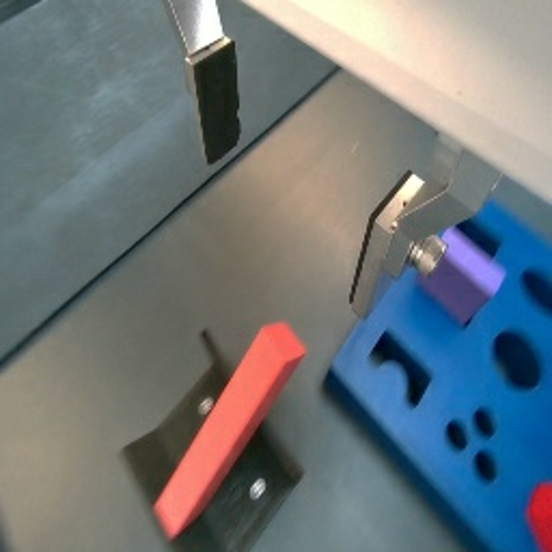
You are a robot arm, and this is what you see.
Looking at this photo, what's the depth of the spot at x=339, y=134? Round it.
18 inches
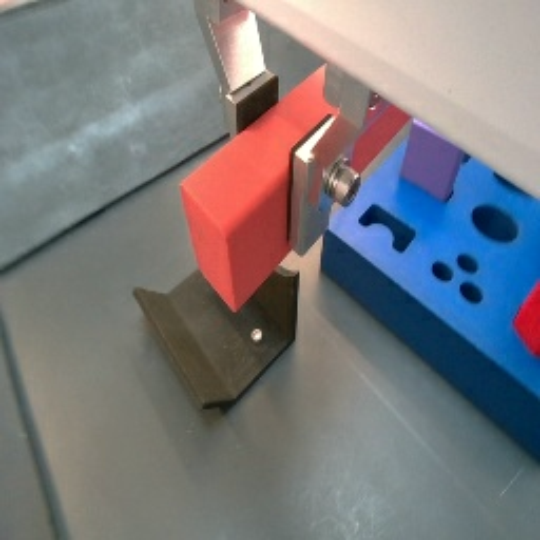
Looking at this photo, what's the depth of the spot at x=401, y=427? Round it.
11 inches
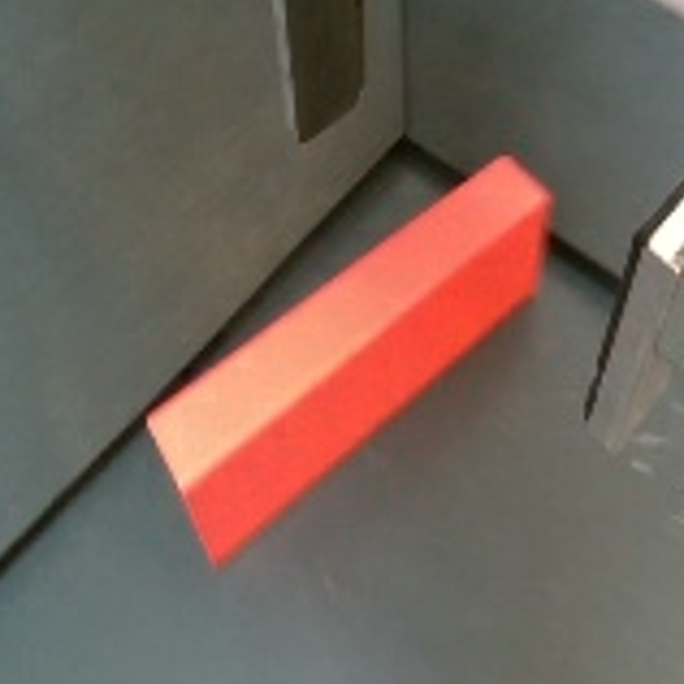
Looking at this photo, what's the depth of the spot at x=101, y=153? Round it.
10 inches
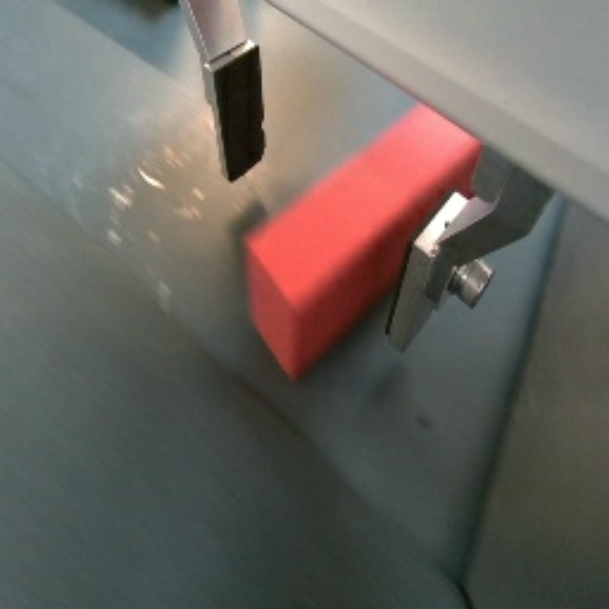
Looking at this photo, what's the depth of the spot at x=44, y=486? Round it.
3 inches
